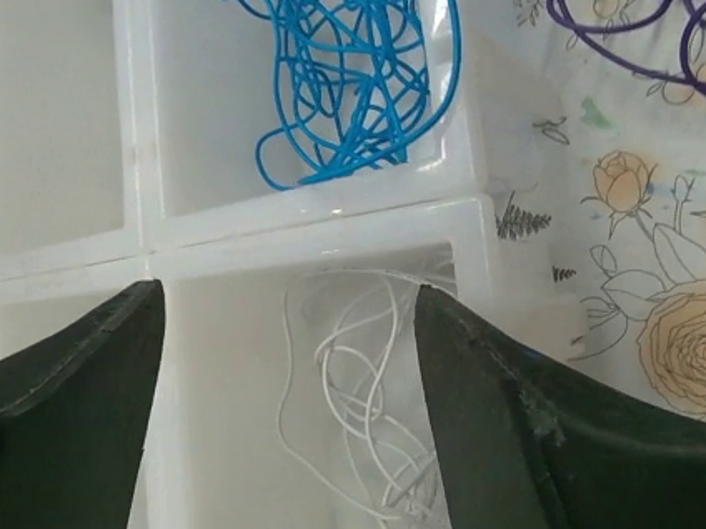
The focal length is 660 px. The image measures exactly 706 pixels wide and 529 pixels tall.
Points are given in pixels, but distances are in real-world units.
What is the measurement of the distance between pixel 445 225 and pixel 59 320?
0.197 m

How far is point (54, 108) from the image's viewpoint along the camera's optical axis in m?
0.315

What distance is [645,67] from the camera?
207 millimetres

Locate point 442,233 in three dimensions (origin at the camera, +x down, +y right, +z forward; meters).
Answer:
(-0.008, 0.021, 0.159)

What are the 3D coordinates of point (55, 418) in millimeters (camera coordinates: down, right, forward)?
(20, -39, 83)

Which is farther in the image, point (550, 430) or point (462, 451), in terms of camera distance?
point (462, 451)

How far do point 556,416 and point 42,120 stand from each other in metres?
0.303

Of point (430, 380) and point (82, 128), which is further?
point (82, 128)

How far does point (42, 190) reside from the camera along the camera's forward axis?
305 millimetres

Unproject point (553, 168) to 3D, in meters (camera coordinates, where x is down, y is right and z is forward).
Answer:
(-0.032, 0.067, 0.223)

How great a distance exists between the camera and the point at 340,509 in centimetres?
27.0

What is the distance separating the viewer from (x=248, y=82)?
253mm

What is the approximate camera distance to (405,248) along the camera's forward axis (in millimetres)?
166

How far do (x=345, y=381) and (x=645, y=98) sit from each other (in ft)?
0.488

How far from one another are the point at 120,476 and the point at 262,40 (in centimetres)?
19.4

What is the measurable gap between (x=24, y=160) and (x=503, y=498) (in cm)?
28.5

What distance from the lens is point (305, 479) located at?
0.260 m

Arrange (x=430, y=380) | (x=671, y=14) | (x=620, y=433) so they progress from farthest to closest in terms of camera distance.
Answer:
(x=671, y=14) > (x=430, y=380) > (x=620, y=433)

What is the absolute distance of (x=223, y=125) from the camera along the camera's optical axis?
240 millimetres

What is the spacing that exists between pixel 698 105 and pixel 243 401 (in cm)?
17.6

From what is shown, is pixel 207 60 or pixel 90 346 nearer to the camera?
pixel 90 346

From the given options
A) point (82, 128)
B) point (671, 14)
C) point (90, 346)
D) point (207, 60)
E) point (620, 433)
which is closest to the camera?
point (620, 433)

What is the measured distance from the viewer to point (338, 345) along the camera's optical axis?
268 millimetres
